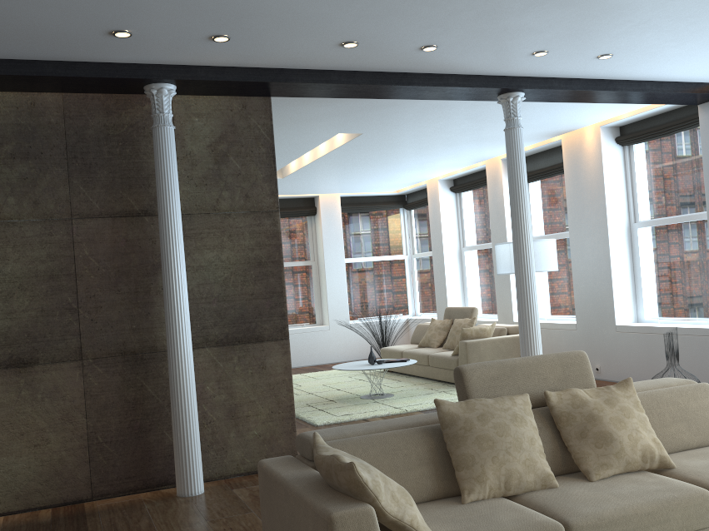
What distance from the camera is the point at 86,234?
5218mm

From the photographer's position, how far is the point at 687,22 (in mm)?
5147

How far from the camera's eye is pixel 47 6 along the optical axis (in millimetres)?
3920

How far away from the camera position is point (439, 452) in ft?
11.2

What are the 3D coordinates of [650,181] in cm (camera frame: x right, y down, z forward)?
(338, -96, 856)

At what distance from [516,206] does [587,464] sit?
3163mm

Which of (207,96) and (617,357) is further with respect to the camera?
(617,357)

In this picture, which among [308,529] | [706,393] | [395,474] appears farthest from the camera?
[706,393]

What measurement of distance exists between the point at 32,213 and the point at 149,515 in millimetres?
2216

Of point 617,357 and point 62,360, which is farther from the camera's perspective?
point 617,357

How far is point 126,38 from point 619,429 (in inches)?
141

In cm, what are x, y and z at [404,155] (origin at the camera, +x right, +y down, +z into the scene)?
(64, -143, 960)

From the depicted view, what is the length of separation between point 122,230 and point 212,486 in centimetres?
197

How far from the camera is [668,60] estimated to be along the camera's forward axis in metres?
6.07

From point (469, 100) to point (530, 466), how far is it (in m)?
3.85

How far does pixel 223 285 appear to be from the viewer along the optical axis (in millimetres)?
5574

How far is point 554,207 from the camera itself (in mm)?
10168

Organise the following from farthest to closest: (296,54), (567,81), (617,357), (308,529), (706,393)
(617,357)
(567,81)
(296,54)
(706,393)
(308,529)

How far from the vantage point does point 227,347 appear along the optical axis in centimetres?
556

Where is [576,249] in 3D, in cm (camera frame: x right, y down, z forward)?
(275, -20, 922)

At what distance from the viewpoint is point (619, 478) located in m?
3.45

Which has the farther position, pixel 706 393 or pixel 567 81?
pixel 567 81

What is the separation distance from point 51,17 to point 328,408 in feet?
17.4
